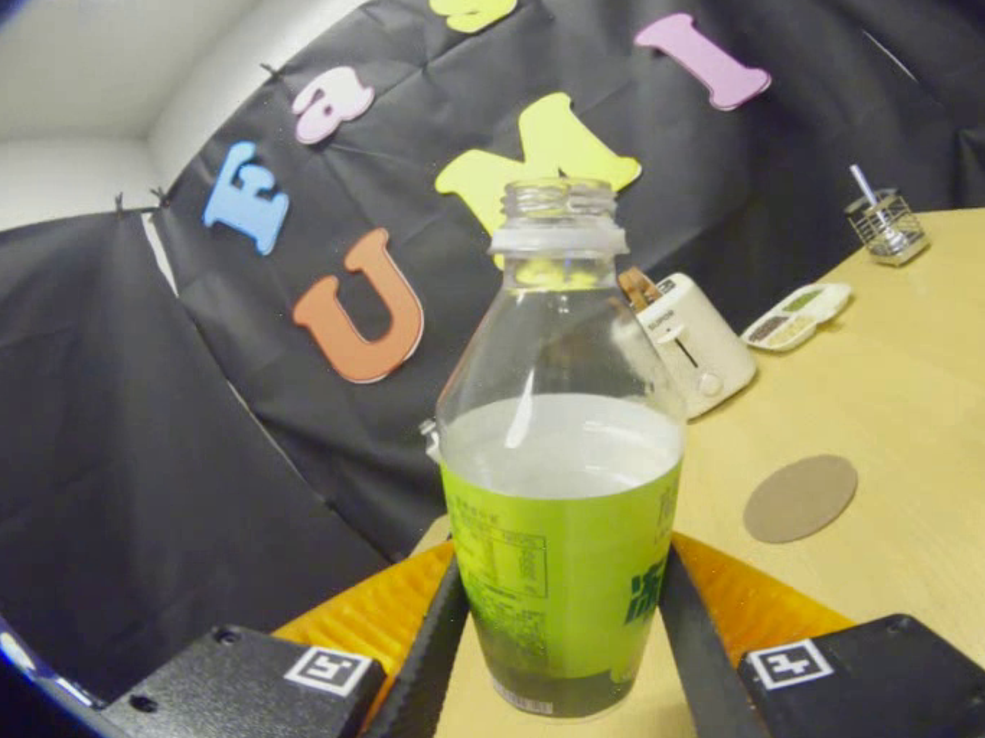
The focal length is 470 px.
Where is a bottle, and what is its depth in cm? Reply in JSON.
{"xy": [561, 425], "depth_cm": 9.8}
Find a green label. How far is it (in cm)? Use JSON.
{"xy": [561, 558], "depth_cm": 9.7}
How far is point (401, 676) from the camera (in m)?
0.068
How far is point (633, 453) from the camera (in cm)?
9.9
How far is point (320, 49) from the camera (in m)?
0.860
